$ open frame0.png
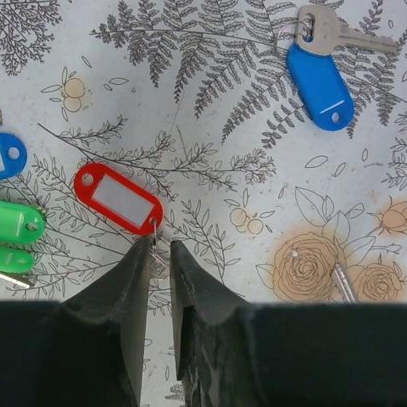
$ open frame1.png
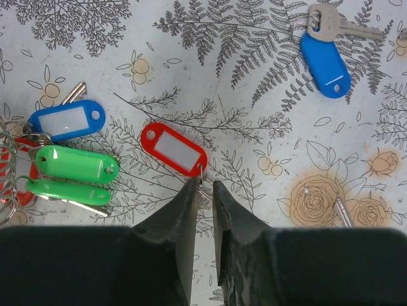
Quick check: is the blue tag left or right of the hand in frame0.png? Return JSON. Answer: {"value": "right"}
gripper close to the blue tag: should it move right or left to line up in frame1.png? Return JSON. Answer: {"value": "right"}
